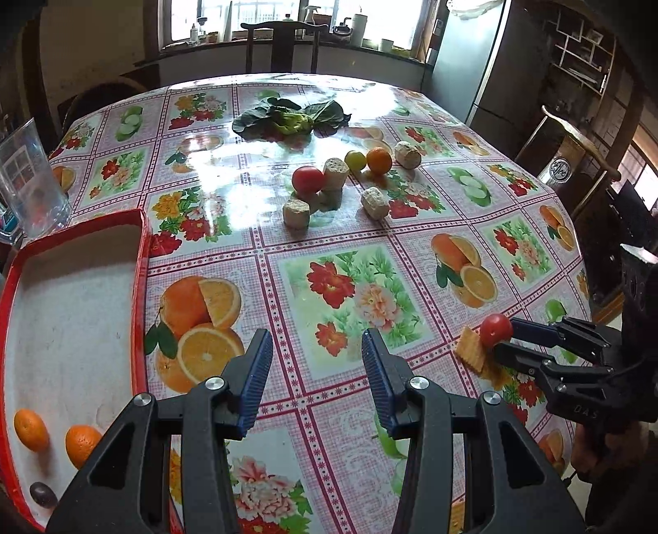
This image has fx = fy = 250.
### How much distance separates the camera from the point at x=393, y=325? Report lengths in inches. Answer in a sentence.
Along the camera's viewing axis, the point at x=393, y=325 is 7.2 inches out.

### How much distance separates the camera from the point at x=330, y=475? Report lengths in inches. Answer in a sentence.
Along the camera's viewing axis, the point at x=330, y=475 is 4.6 inches out.

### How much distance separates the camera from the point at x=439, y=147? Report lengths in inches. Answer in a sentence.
Along the camera's viewing axis, the point at x=439, y=147 is 14.7 inches out.

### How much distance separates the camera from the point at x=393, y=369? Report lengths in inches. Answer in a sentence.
Along the camera's viewing axis, the point at x=393, y=369 is 3.3 inches out.

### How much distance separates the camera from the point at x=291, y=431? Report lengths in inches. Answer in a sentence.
Along the camera's viewing axis, the point at x=291, y=431 is 5.2 inches out.

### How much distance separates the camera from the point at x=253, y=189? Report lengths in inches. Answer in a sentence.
Along the camera's viewing axis, the point at x=253, y=189 is 10.0 inches out.

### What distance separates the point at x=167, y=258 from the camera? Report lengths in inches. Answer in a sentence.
By my estimate, the point at x=167, y=258 is 7.6 inches from the camera.

